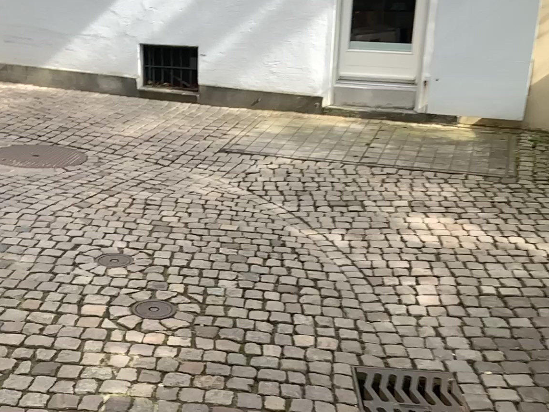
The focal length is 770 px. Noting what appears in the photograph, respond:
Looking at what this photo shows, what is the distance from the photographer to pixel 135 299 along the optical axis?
3383mm

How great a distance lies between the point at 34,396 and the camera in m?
2.55

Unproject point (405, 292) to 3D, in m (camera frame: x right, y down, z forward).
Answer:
(0.62, 0.41, 3.70)

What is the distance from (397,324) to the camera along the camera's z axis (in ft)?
11.1

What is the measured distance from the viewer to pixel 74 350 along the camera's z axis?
9.49ft

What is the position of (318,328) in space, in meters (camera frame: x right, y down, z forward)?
(0.19, 0.52, 3.27)

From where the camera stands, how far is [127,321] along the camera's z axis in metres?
3.17

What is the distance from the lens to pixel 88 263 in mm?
3735

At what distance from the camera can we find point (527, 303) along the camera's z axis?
3.62 meters

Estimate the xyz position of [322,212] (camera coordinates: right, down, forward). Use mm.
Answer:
(293, 46, 4779)

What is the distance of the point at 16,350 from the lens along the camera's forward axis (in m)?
2.85

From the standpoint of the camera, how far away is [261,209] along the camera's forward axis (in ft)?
15.6
